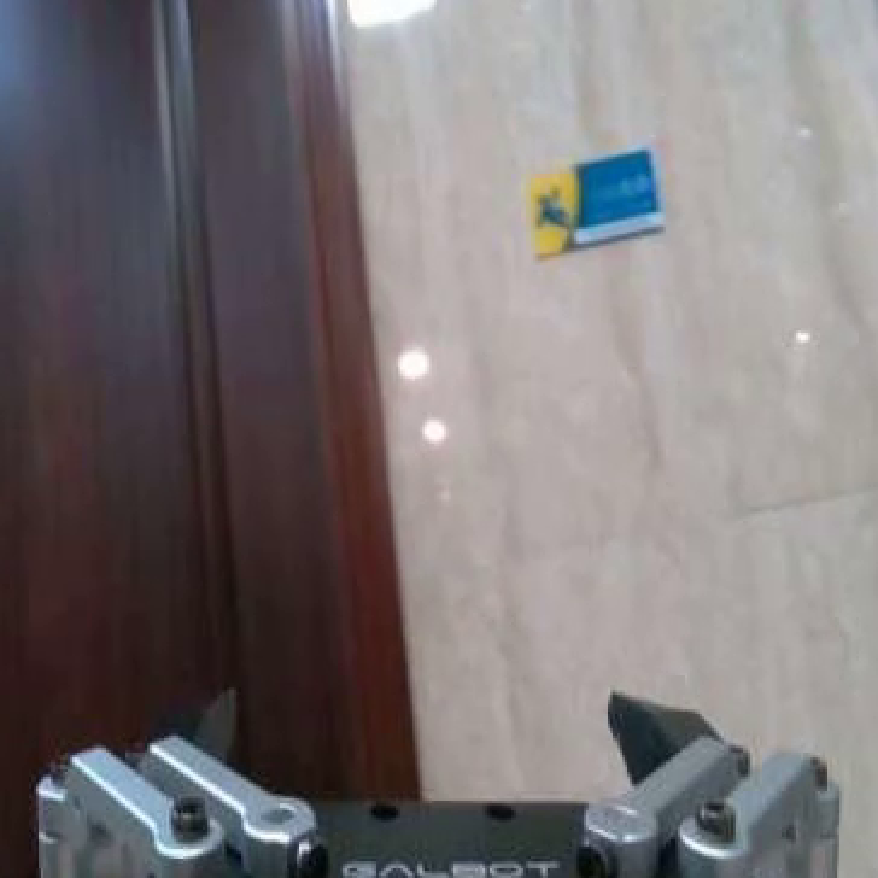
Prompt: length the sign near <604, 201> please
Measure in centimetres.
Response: 12.3 centimetres

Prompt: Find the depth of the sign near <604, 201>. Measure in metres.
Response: 0.751 metres

